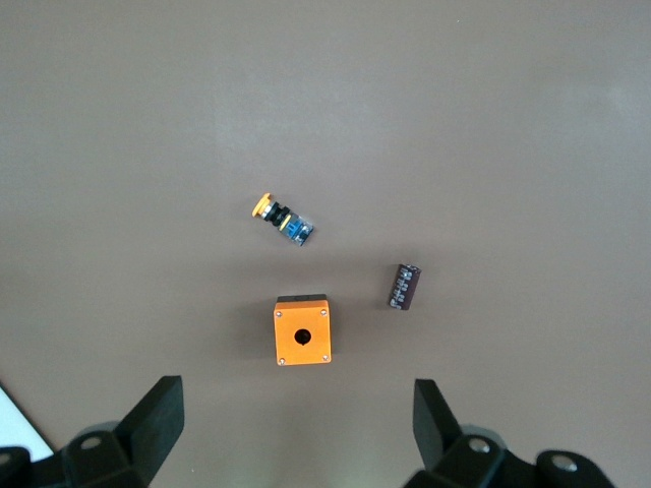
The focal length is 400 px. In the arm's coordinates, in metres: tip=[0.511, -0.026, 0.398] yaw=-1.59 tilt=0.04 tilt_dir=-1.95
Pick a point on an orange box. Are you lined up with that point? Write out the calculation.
Orange box: at (301, 317)
Where the gripper would land: (305, 250)
Gap right in the picture ≈ -0.007 m
Gap up in the picture ≈ -0.080 m
Picture right, in the arm's axes = (cos(yaw), sin(yaw)) = (cos(-1.59), sin(-1.59)) = (-0.019, -1.000)
Picture up, in the arm's axes = (-sin(yaw), cos(yaw)) = (1.000, -0.019)
Move = gap right * picture right + gap up * picture up = -0.007 * (-0.019, -1.000) + (-0.080) * (1.000, -0.019) = (-0.080, 0.009) m
New position = tip + move = (0.511, -0.026) + (-0.080, 0.009) = (0.431, -0.017) m
Distance to move = sqrt((-0.080)^2 + 0.009^2) = 0.081 m
Lined up (within 0.02 m)? 0.081 >= 0.02, so no
